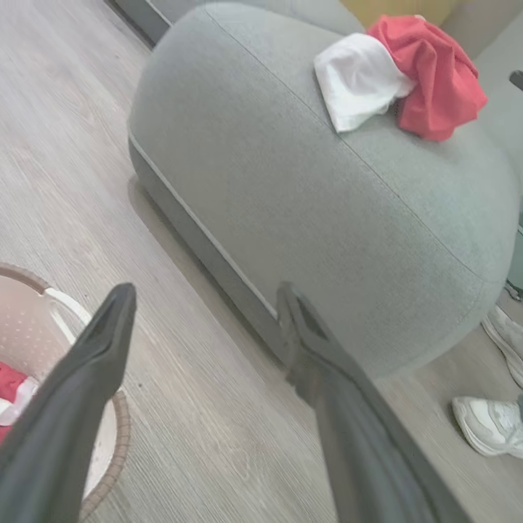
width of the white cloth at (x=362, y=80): 8.6cm
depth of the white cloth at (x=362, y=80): 40.8cm
